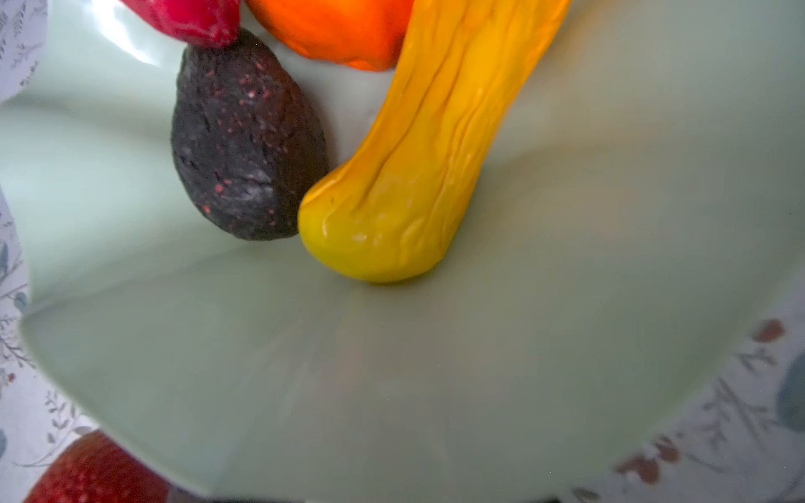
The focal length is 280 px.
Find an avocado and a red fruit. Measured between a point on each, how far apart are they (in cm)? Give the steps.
Avocado: pixel (247, 137), depth ≈ 8.4 cm
Red fruit: pixel (93, 474), depth ≈ 8.6 cm
Difference in the image plane ≈ 10.7 cm
Depth difference = 8.6 - 8.4 = 0.2 cm
Straight-line distance = √(difference in the image plane² + depth difference²) = √(10.7² + 0.2²) = 10.7 cm
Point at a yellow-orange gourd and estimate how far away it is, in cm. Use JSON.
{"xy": [381, 215], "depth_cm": 7.7}
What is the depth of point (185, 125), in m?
0.090
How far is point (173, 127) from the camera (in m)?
0.093
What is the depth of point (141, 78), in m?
0.118
